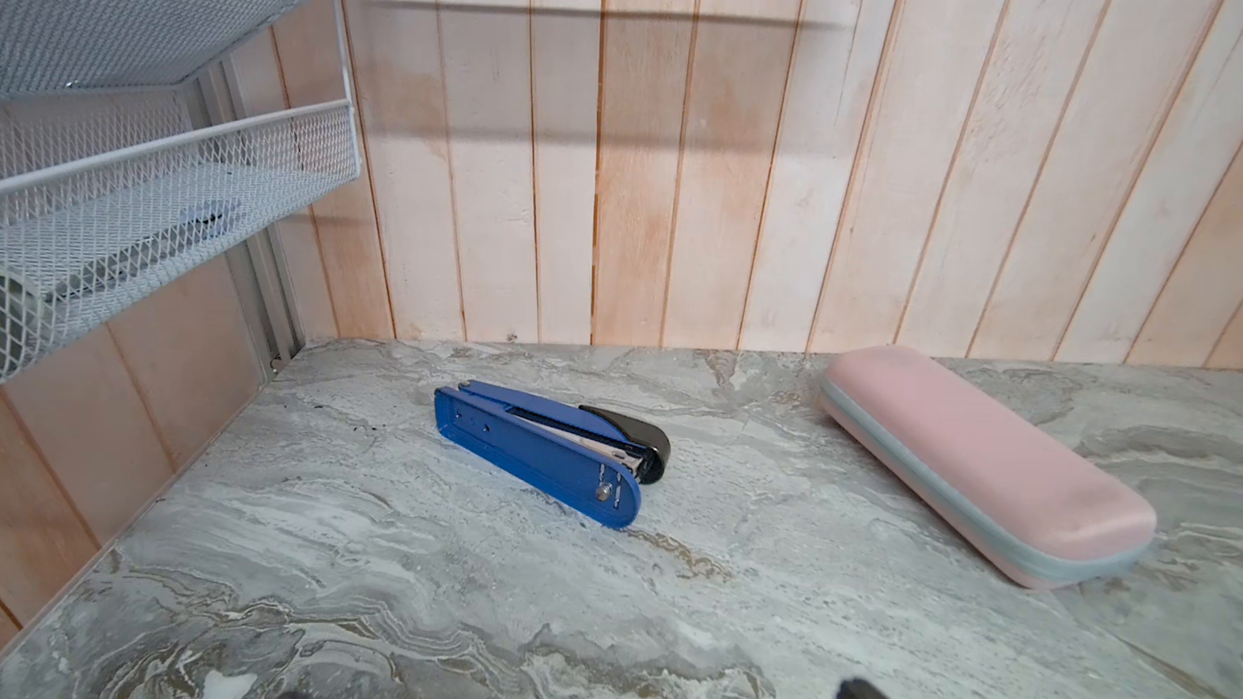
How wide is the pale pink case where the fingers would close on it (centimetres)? I'd say 7.1 cm.
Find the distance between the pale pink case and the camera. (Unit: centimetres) 27.1 cm.
